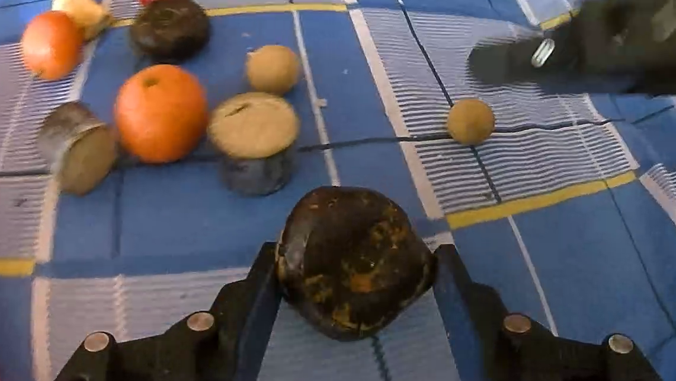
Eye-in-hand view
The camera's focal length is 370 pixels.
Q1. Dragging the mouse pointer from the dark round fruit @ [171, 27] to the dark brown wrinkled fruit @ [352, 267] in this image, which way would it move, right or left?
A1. right

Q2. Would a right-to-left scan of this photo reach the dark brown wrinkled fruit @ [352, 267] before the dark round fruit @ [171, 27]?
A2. yes

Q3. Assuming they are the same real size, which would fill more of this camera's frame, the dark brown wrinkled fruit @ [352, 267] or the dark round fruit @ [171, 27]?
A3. the dark brown wrinkled fruit

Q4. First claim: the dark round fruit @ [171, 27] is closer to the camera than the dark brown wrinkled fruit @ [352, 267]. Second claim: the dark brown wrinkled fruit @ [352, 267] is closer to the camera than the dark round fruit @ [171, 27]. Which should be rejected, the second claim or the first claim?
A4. the first claim

